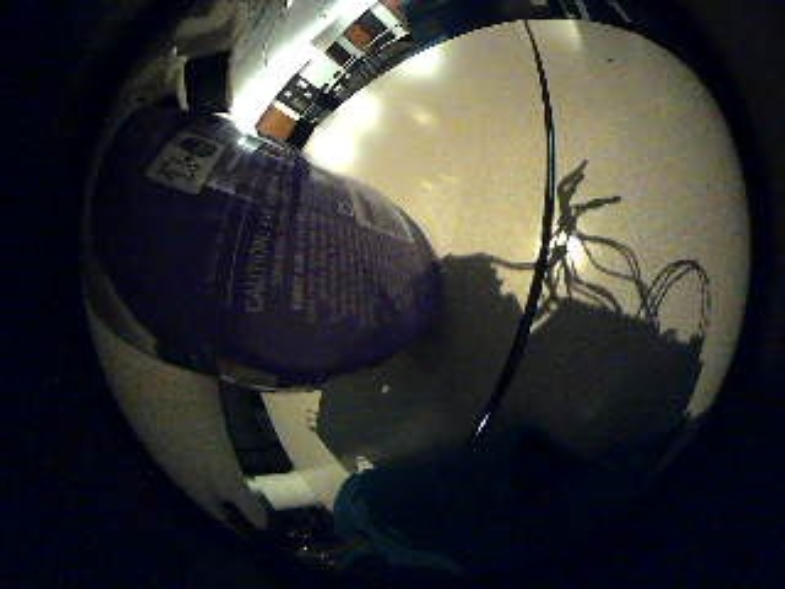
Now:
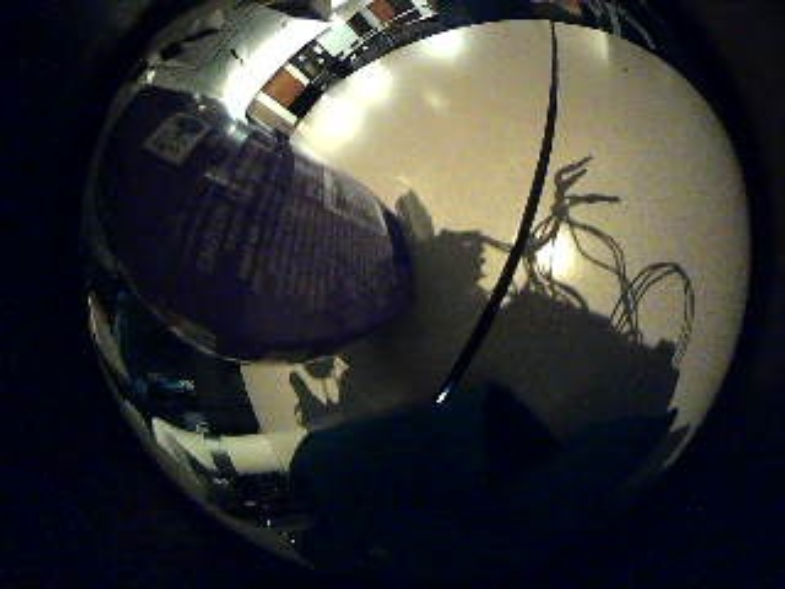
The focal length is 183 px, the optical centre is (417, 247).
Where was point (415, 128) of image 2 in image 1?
[411, 153]
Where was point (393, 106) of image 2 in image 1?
[386, 132]
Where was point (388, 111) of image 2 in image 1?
[382, 138]
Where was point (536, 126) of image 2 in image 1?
[529, 134]
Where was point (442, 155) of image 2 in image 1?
[442, 178]
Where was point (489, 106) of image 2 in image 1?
[480, 120]
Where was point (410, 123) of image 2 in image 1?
[405, 148]
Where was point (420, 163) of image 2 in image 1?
[422, 188]
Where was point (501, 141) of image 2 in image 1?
[498, 155]
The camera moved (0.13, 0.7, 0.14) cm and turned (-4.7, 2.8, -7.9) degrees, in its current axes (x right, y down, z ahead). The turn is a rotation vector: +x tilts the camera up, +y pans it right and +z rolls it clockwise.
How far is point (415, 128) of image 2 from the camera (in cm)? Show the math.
Same point in image 1: (411, 153)
Lens distortion: too large to triangulate
Depth ~ 13.8 cm
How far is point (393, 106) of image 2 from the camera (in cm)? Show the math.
Same point in image 1: (386, 132)
Lens distortion: too large to triangulate
Depth ~ 17.6 cm
